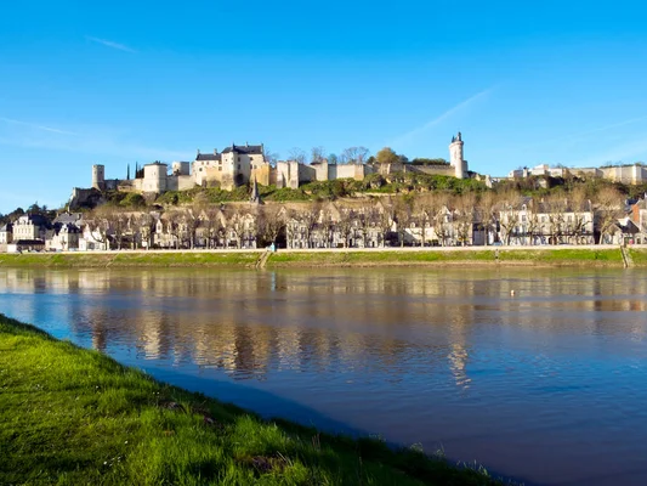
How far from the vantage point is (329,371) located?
14370 millimetres

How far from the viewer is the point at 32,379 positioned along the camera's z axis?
30.6ft

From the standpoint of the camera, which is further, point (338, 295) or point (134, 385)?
point (338, 295)

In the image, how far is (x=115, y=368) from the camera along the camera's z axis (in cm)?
1102

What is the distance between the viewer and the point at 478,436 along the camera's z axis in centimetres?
969

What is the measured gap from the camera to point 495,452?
9019 mm

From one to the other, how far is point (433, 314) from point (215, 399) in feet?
49.6

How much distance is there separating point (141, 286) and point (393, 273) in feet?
69.8

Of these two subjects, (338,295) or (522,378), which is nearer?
(522,378)

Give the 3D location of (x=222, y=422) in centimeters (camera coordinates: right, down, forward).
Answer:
(-140, 249, 829)

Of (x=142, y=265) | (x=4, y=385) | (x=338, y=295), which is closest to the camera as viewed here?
(x=4, y=385)

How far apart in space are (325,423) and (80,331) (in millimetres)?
13942

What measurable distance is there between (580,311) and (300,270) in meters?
38.1

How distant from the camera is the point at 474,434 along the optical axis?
386 inches

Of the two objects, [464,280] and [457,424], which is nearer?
[457,424]

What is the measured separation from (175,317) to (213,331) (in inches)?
167

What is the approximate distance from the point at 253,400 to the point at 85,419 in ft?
16.6

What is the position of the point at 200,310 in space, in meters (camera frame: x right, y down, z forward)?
(-5.54, 3.05, 26.93)

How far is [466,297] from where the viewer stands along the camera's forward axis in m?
31.6

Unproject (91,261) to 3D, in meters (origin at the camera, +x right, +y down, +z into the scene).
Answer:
(-28.90, 2.36, 74.12)

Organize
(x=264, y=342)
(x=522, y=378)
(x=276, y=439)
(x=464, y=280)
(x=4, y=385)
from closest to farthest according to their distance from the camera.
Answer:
(x=276, y=439) → (x=4, y=385) → (x=522, y=378) → (x=264, y=342) → (x=464, y=280)

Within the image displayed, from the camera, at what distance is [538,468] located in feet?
27.7

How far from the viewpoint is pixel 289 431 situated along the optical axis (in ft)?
28.7
